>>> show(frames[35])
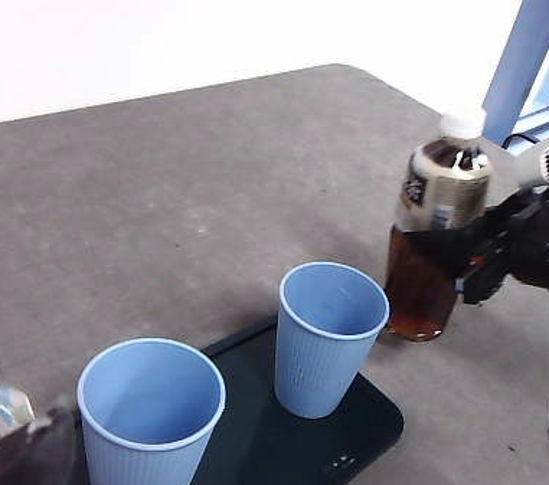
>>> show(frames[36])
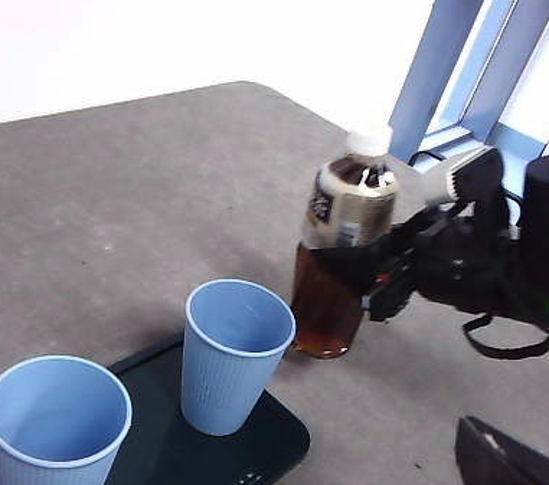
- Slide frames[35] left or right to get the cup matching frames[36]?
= left
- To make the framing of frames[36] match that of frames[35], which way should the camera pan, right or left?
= left
